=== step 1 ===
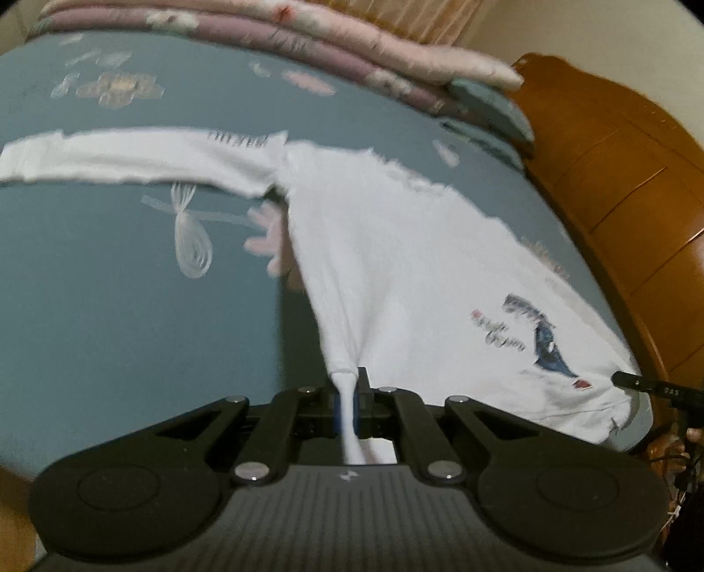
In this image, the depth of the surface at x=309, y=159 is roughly 437 millimeters.
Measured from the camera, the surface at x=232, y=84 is 533 millimeters away.
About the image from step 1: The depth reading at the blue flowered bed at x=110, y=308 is 206 millimeters.
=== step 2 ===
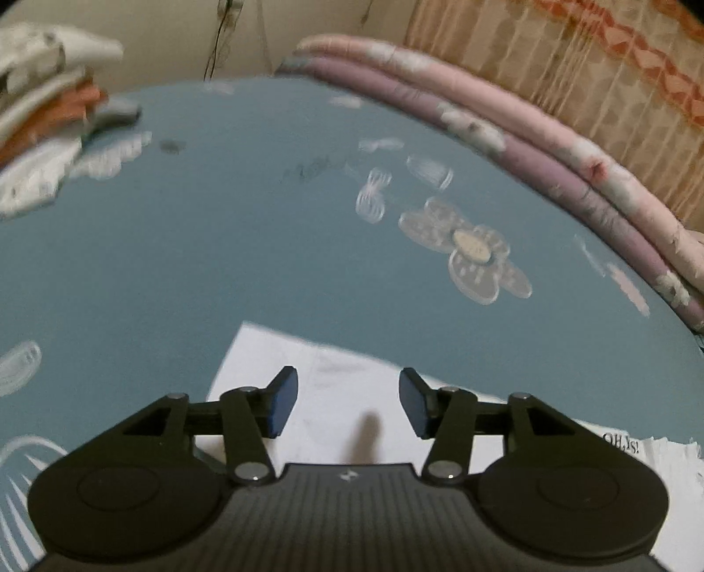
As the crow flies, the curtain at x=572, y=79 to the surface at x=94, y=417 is 2449 millimeters.
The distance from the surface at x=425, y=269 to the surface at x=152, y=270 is 232 millimeters.
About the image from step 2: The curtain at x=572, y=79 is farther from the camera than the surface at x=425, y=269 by 1057 millimeters.
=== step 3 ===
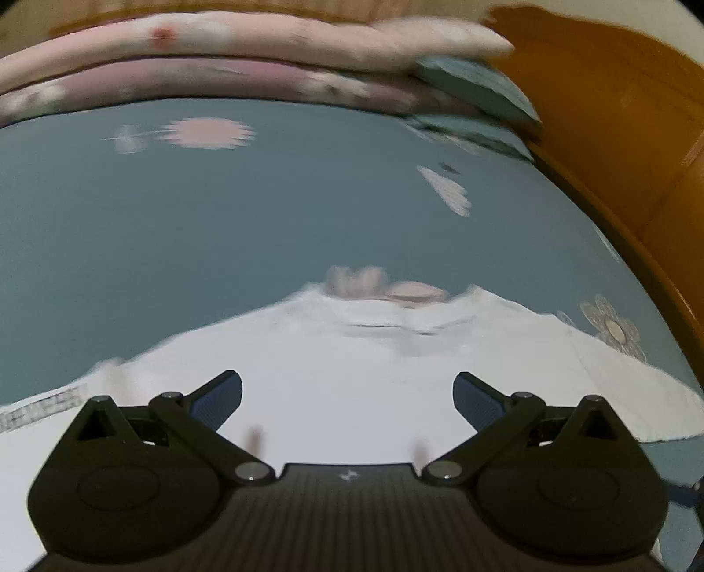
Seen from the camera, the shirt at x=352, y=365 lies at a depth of 239 millimeters.
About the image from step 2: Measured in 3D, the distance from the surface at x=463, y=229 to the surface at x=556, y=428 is 341 millimeters.
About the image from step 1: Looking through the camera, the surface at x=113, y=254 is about 231 millimeters away.
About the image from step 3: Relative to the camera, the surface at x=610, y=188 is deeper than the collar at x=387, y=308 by 343 millimeters.
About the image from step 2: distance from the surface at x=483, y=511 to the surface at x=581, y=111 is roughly 2366 millimeters
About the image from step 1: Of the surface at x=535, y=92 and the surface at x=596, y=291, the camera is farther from the surface at x=535, y=92.
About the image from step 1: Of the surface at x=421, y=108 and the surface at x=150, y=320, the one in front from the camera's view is the surface at x=150, y=320.
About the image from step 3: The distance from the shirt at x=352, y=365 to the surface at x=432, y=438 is 80 millimeters.
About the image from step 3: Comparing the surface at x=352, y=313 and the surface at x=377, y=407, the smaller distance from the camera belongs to the surface at x=377, y=407.
